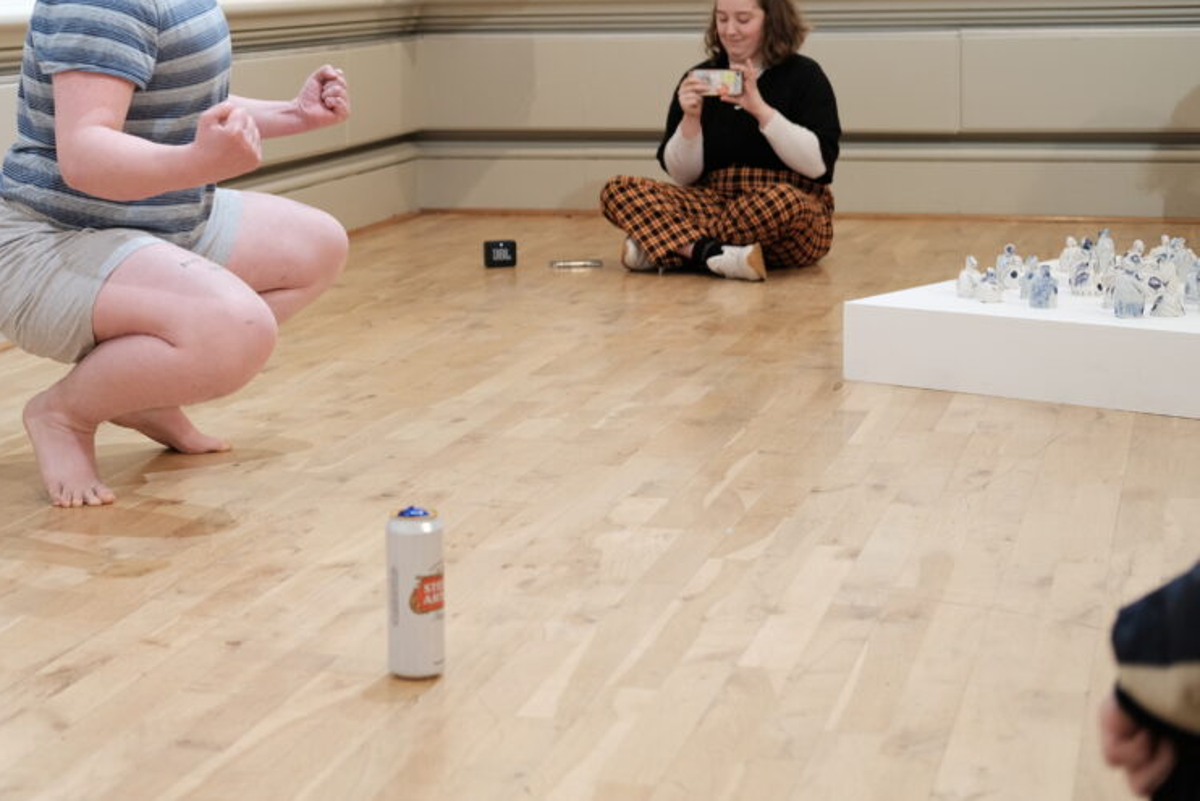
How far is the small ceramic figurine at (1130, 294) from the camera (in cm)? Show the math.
Edges: (1128, 270), (1128, 319)
Physical size ≈ 8.9 cm
Size in pixels = 319 - 270 = 49 px
Focal length ≈ 2440 px
Depth = focal length · physical size / size in pixels = 2440 · 8.9 / 49 = 443.2 cm
